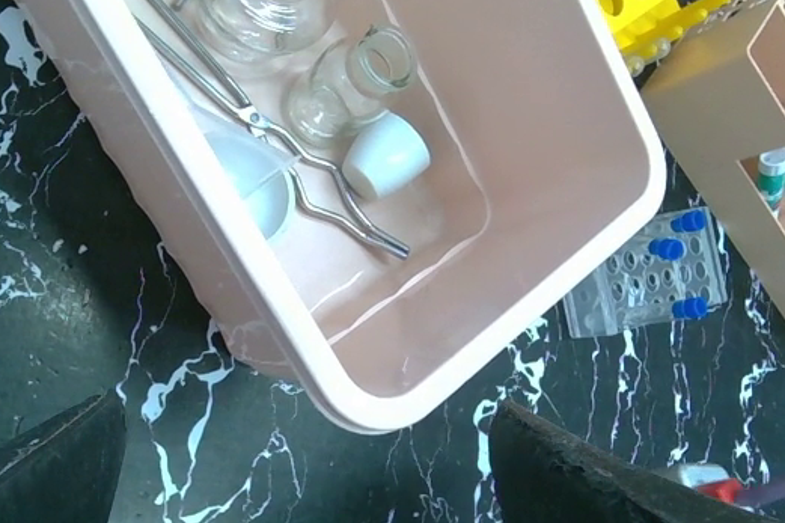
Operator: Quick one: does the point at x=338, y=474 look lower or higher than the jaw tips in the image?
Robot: lower
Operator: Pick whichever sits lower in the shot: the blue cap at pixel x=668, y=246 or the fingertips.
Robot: the fingertips
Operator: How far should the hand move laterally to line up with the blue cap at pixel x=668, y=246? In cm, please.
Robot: right 22.0 cm
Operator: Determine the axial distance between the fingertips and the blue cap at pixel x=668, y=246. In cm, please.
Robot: 21.4 cm
